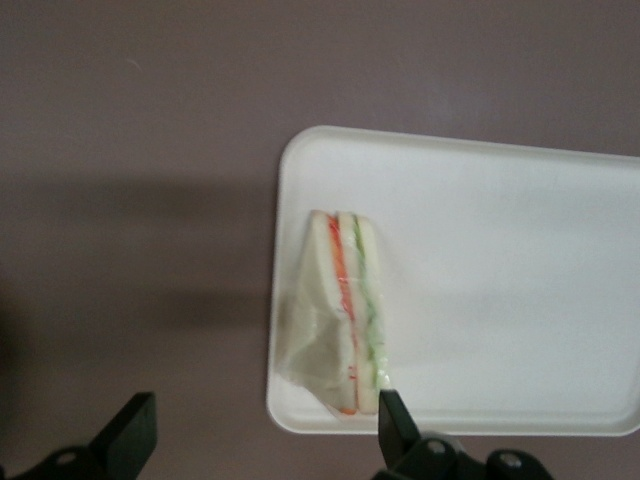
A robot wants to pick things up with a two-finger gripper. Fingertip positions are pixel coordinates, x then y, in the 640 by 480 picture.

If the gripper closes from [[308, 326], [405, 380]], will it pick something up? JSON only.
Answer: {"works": true}

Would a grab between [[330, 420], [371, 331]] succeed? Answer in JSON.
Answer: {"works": false, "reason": "slips"}

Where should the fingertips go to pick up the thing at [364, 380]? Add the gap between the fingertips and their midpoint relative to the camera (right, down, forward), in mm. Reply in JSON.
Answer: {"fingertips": [[298, 389], [400, 364]], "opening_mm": 74, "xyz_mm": [19, 92, 271]}

